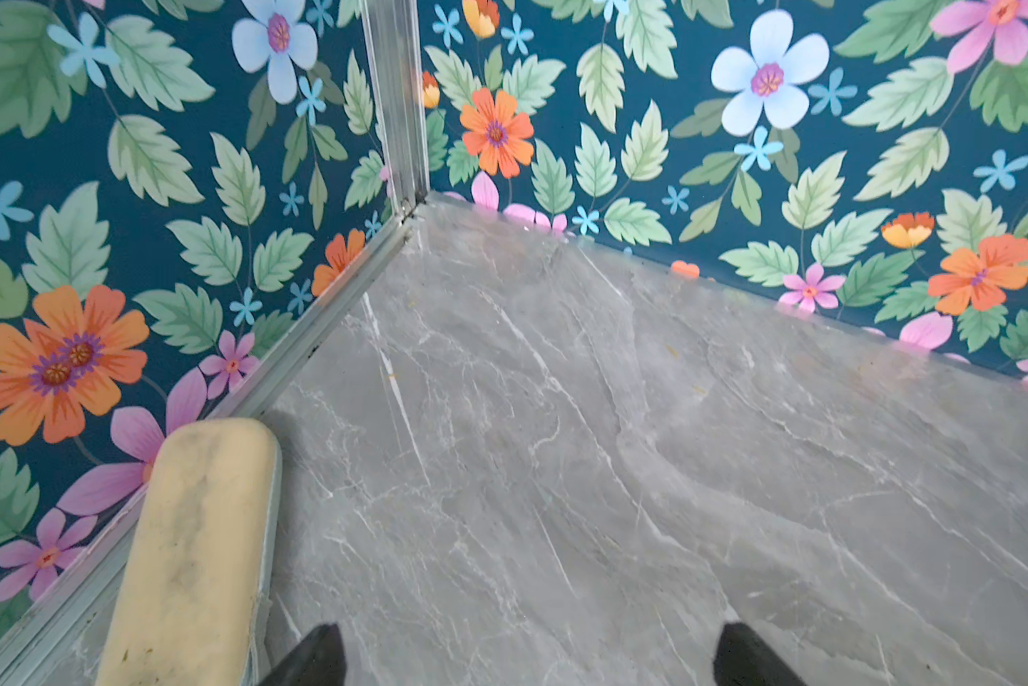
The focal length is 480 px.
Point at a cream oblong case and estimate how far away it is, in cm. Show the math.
Pixel: (185, 660)
Edges: (124, 573), (266, 612)
Size in the image = √((266 − 124)² + (612 − 573)²) = 147 px
Physical size ≈ 8.0 cm
Distance = focal length × physical size / size in the image = 480 × 8.0 / 147 = 26.1 cm
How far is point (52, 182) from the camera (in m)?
0.276
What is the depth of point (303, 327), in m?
0.478
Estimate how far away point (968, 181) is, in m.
0.410
